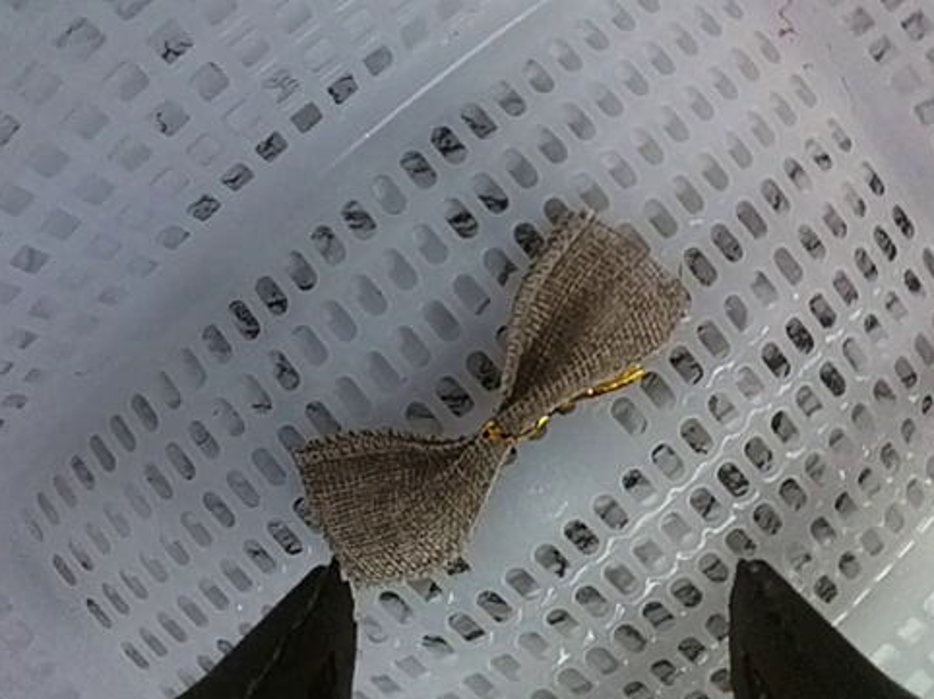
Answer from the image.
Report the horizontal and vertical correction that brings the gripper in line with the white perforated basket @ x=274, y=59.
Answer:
0.053 m left, then 0.074 m up
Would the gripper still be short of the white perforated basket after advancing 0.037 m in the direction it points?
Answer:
Yep
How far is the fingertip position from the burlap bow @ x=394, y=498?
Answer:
0.059 m
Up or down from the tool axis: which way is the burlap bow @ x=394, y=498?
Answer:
Down
